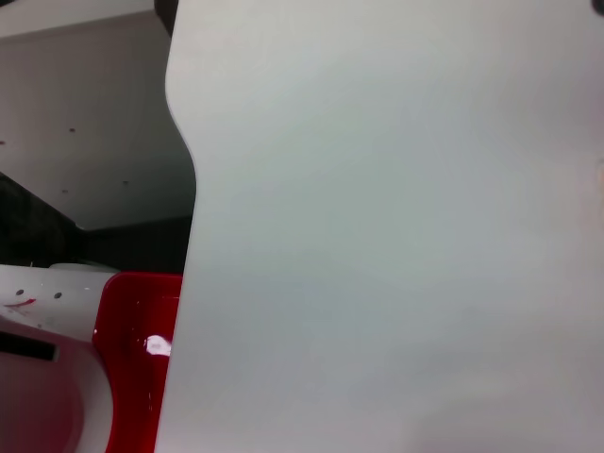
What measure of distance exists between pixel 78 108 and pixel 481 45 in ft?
1.662

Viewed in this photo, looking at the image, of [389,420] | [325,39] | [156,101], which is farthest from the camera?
[156,101]

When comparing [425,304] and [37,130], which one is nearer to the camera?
[425,304]

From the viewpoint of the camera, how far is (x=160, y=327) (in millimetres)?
715

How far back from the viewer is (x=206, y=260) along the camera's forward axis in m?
0.239

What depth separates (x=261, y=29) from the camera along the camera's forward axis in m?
0.272

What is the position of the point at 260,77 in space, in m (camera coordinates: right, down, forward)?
(-0.022, -0.070, 0.264)

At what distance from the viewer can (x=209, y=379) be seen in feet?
0.732

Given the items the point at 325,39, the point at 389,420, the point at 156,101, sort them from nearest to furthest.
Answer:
the point at 389,420 < the point at 325,39 < the point at 156,101

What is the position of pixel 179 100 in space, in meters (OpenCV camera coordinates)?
(-0.059, -0.060, 0.265)

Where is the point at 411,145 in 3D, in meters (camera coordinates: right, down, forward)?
(0.044, -0.036, 0.244)

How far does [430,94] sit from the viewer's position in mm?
250

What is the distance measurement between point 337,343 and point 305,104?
10.7 cm

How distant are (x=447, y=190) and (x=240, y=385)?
0.375 feet

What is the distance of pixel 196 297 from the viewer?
234mm

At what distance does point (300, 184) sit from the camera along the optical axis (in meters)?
0.245

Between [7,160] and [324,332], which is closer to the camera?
[324,332]

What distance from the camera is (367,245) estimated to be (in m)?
0.232

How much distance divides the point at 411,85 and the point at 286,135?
0.194 ft

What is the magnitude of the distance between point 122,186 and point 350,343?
2.208ft

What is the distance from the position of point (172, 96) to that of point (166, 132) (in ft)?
1.479

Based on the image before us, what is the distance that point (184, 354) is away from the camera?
0.228 metres

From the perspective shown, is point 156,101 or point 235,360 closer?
point 235,360
